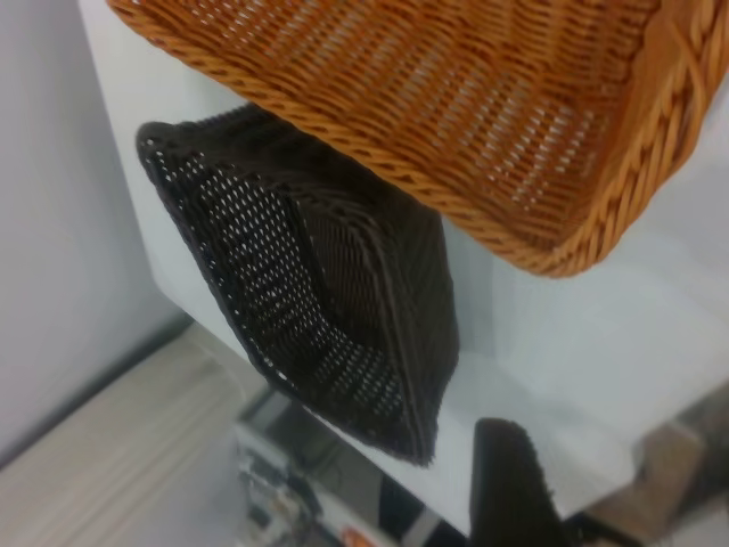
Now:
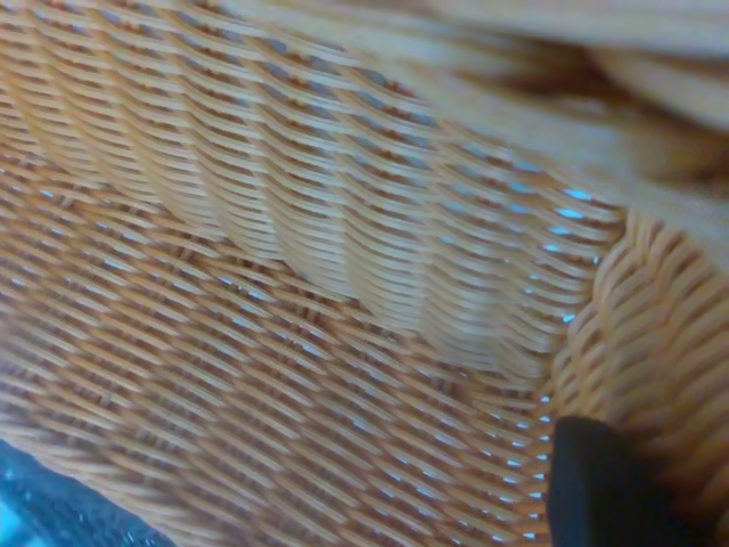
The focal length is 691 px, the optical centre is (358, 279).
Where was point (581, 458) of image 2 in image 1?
on the gripper
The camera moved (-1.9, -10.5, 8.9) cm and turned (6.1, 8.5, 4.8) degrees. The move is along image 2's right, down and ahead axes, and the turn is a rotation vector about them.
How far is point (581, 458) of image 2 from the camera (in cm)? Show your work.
Match in image 1: it moves with the camera, so can't triangulate
Estimated depth ≈ 10.8 cm
